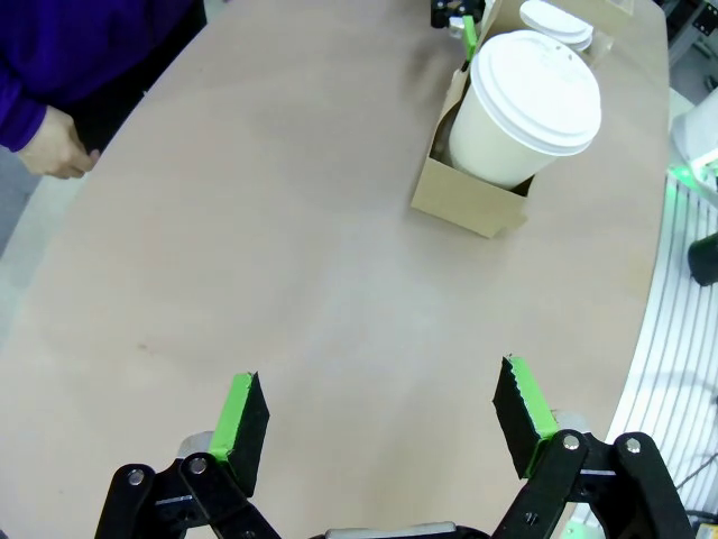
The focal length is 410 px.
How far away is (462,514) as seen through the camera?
0.31 meters

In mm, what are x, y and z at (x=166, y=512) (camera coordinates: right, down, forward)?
(-49, 60, 83)

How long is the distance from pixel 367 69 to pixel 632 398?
0.57 metres

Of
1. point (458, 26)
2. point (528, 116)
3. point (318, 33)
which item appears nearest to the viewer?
point (528, 116)

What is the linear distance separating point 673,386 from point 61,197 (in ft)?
6.54

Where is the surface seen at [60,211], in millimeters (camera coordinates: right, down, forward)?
(-1218, -260, 1331)

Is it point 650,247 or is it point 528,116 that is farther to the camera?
point 650,247

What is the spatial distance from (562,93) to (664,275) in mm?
507

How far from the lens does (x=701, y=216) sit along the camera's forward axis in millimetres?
562

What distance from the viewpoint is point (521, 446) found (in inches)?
4.11

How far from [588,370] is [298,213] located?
31.5 cm

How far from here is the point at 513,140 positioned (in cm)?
21.9

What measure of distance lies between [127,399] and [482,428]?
325 mm

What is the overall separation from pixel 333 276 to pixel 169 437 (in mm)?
210

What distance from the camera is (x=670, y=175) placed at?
1.883 feet

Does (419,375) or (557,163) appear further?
(557,163)

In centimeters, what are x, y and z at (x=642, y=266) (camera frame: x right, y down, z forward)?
(31.0, -1.0, 36.9)

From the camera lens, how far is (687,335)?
1.649 feet

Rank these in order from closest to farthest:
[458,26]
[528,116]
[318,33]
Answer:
[528,116], [458,26], [318,33]

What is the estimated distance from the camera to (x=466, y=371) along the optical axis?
340 millimetres

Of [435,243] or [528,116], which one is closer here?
[528,116]

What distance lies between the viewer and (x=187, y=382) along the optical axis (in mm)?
332

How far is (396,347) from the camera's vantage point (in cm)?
34.4
